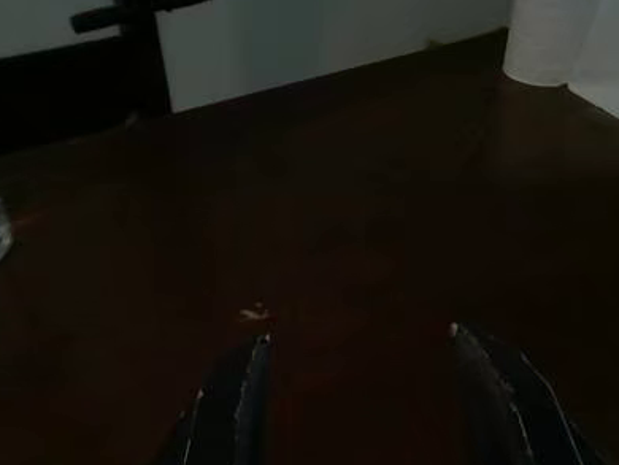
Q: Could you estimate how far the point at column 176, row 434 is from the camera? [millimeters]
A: About 79 mm.
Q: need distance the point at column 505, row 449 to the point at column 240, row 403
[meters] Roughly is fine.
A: About 0.03 m.
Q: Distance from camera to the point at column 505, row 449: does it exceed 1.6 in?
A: Yes.
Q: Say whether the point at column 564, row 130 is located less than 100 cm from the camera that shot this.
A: Yes.
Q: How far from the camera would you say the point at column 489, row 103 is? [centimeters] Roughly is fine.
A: About 52 cm.
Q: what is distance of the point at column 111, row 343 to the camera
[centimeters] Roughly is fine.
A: About 29 cm.
